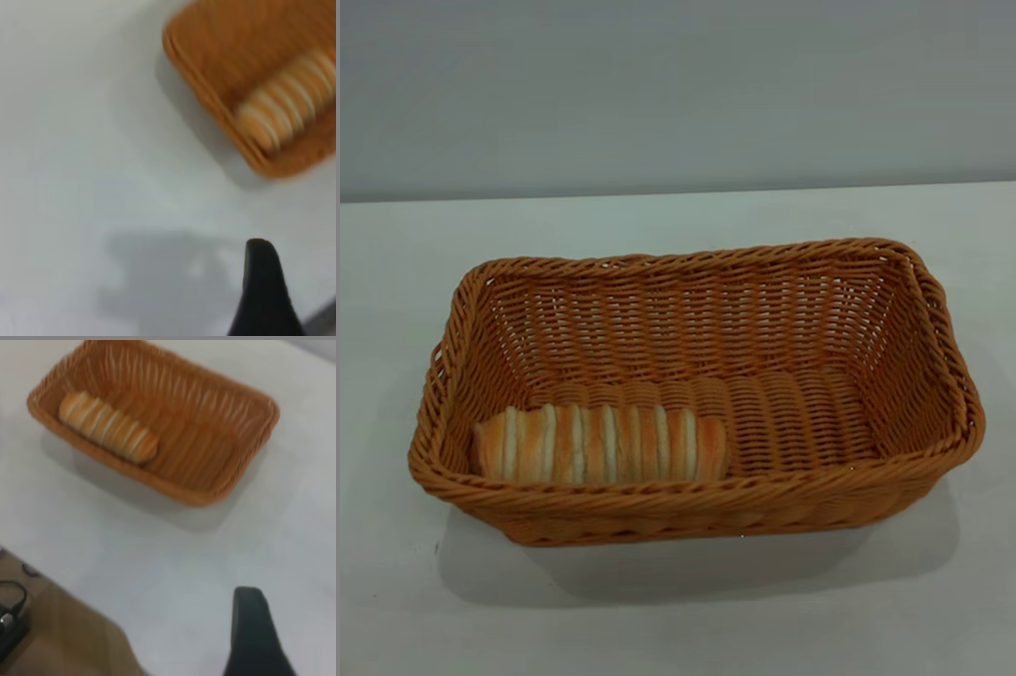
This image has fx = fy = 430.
What's the depth of the bread at 288,98 in this frame?
Answer:
Somewhere near 17 inches.
From this vantage point, how far off is pixel 332,119?
Answer:
It's about 17 inches away.
distance camera pixel 244,85
Answer:
Its depth is about 19 inches.
Say the depth of pixel 297,198.
Answer:
Estimated at 19 inches.
